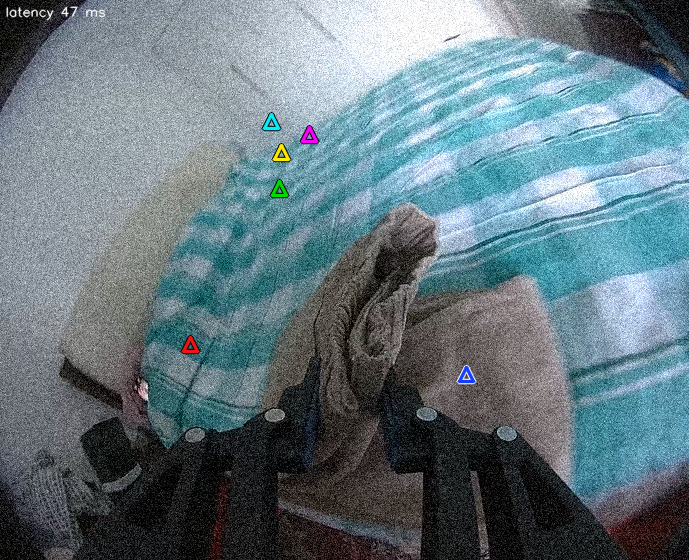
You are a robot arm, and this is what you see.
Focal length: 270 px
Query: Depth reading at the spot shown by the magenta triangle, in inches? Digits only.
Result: 51.1
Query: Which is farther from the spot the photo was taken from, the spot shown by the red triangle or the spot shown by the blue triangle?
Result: spot shown by the red triangle
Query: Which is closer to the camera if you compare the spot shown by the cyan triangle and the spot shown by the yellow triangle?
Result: spot shown by the yellow triangle
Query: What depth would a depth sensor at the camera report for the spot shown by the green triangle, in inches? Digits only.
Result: 39.6
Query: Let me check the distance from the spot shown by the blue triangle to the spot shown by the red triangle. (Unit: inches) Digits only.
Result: 26.5
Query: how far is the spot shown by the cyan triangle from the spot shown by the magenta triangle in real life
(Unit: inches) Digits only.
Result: 39.7
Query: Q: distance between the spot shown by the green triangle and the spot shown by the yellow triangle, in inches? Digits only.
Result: 19.2
